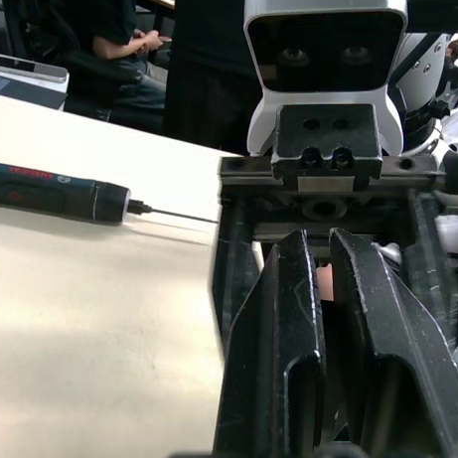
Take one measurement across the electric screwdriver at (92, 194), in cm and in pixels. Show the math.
Actual size ~ 3.8 cm
Edges: (88, 219), (95, 180)
Apparent size = sqrt((95 - 88)**2 + (219 - 180)**2) = 40 px
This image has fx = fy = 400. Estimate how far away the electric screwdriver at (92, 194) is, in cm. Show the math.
Depth = focal length * actual size / apparent size = 400 * 3.8 / 40 = 38.0 cm
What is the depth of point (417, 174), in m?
0.134
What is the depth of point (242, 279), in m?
0.115
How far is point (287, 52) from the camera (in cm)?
11.0
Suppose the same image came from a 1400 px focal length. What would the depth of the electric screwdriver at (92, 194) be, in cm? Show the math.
Depth = focal length * actual size / apparent size = 1400 * 3.8 / 40 = 133.0 cm
